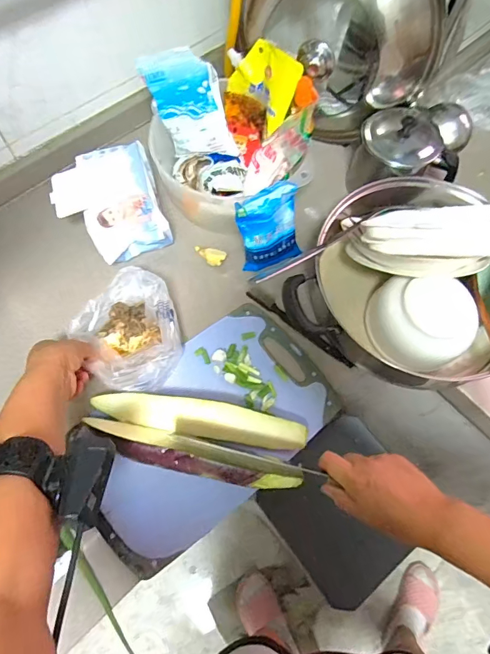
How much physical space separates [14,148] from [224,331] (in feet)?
1.44

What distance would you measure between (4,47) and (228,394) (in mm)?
552

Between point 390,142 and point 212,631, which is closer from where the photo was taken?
point 390,142

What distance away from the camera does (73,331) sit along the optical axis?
0.56 metres

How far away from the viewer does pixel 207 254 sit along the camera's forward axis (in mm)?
639

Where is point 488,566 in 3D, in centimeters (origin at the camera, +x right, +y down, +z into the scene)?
(21.0, 20.6, 35.8)

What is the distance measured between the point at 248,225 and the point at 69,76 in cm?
37.1

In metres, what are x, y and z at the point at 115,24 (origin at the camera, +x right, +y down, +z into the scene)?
(-0.195, -0.457, 0.627)

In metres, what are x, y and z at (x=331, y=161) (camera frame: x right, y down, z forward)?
(0.158, -0.303, 0.758)

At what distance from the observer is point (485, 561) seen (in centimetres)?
36.0

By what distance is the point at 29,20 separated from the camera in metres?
0.55

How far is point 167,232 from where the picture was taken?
2.069 feet

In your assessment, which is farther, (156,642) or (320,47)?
(156,642)

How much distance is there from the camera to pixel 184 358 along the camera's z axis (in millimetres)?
587

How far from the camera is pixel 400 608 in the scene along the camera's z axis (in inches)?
44.73

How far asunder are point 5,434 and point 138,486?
22.4 centimetres

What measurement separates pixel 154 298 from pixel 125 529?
296mm

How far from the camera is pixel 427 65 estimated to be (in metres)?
0.61

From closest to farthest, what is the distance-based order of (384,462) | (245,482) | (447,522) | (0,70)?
(447,522)
(384,462)
(245,482)
(0,70)

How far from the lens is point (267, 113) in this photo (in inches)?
24.88

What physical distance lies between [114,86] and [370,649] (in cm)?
144.9

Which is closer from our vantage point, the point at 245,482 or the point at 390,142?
the point at 245,482

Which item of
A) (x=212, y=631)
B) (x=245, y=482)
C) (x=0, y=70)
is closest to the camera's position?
(x=245, y=482)
